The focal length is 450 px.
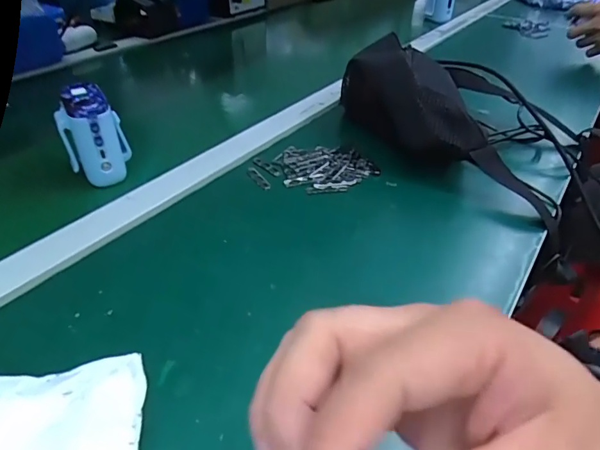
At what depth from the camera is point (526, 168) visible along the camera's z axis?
49.1 centimetres

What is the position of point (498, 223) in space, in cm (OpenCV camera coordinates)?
(18.7, -0.2, 42.0)

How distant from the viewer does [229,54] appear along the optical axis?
3.406 feet

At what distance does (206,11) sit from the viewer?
97.6 cm

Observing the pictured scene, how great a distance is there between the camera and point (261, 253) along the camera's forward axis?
36.4 cm

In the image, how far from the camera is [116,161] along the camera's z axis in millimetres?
441

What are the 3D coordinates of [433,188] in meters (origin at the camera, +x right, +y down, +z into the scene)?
(0.136, -0.037, 0.454)

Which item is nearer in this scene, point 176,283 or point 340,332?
point 340,332

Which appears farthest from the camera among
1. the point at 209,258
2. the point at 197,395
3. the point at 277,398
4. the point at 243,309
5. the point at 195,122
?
the point at 195,122

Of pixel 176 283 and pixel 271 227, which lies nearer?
pixel 176 283

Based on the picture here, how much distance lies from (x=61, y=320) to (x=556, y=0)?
1212mm

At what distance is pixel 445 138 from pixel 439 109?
29mm

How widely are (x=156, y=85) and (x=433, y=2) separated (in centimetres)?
65.0

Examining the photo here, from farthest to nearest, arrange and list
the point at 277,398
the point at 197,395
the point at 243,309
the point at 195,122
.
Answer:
1. the point at 195,122
2. the point at 243,309
3. the point at 197,395
4. the point at 277,398

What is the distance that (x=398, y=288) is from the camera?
0.359 m

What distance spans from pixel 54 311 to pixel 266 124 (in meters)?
0.326

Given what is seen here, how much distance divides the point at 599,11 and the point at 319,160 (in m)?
0.558

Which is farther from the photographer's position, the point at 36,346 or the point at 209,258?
the point at 209,258

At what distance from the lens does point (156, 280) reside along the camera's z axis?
34.4 cm

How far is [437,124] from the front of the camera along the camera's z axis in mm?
433

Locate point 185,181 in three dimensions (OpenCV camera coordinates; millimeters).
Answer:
(-116, -44, 451)

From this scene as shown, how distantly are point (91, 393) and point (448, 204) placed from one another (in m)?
0.342

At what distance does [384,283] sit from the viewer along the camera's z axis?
0.359 meters
